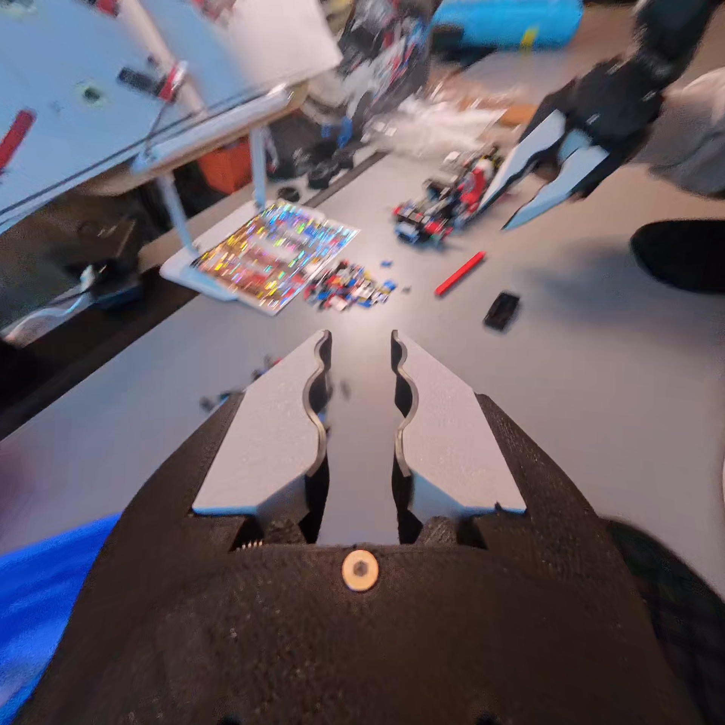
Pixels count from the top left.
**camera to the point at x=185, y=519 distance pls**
61mm, roughly.

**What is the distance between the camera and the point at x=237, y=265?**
The point at x=237, y=265 sits about 426mm away.

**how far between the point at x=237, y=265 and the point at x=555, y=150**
Estimated: 399mm.

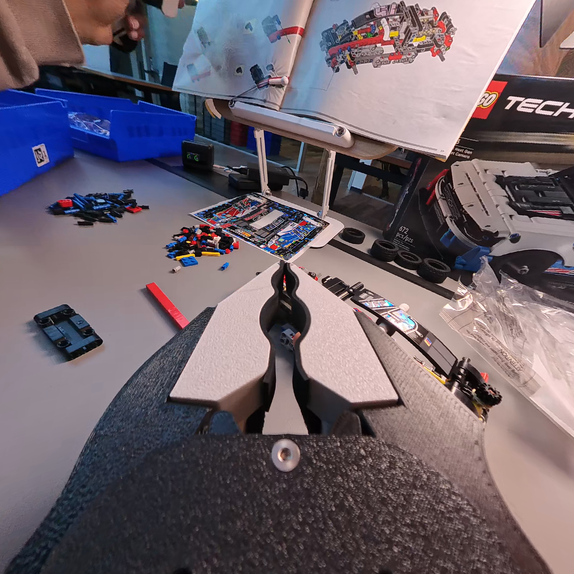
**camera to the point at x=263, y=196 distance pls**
502mm, roughly.

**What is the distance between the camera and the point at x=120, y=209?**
The point at x=120, y=209 sits about 370mm away.

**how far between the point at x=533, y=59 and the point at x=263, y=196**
Estimated: 447mm.

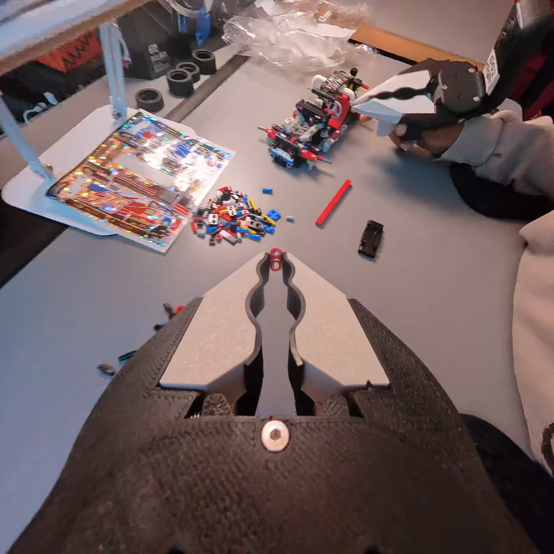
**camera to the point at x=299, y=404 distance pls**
229mm, roughly.

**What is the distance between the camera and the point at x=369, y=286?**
The point at x=369, y=286 sits about 293mm away.

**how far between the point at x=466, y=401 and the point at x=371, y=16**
Estimated: 802mm.

